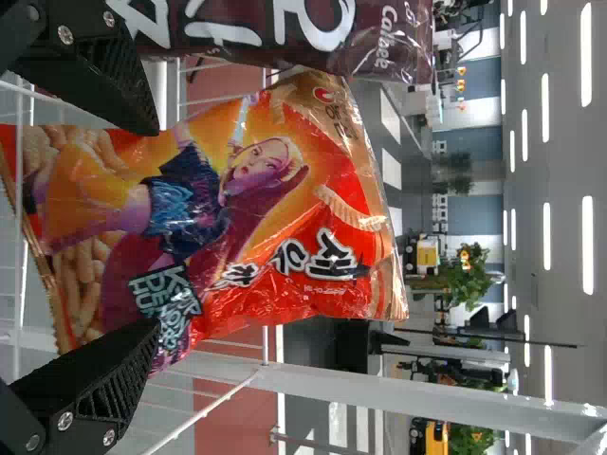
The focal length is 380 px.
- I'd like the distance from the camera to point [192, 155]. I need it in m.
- 0.22 metres.
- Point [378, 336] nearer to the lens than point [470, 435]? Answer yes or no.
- Yes.
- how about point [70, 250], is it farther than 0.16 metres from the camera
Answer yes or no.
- Yes.
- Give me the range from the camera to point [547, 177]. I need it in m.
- 4.64 metres.
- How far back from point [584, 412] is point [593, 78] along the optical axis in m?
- 3.50 metres.
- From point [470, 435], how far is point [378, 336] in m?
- 2.07 metres.
